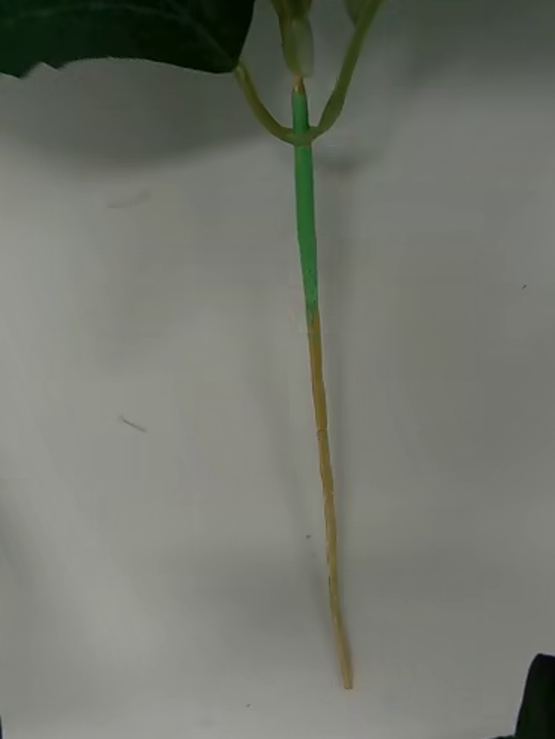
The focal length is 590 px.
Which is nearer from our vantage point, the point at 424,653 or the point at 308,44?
the point at 308,44

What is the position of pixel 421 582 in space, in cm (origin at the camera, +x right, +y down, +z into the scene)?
(4.2, 6.2, 17.0)

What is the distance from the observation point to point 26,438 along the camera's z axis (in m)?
0.15

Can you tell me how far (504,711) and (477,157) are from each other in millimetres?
173

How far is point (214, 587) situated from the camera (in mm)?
172

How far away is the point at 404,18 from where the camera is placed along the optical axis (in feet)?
0.38

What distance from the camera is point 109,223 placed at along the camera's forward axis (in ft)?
0.43

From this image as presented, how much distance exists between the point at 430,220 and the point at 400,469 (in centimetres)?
6.4

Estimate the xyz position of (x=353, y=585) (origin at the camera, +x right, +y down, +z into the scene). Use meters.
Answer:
(0.022, 0.063, 0.171)

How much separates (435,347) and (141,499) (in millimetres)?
87

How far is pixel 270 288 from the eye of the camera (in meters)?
0.14

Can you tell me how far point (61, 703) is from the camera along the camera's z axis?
19.2 cm

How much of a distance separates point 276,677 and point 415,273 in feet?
0.44

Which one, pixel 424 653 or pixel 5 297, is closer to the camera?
pixel 5 297

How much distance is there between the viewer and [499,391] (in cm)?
14.6

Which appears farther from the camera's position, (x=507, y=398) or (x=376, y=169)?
(x=507, y=398)

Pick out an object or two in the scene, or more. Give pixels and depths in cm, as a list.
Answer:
- stem (315, 352): 14.3 cm

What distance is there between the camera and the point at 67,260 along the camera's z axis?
0.440 feet
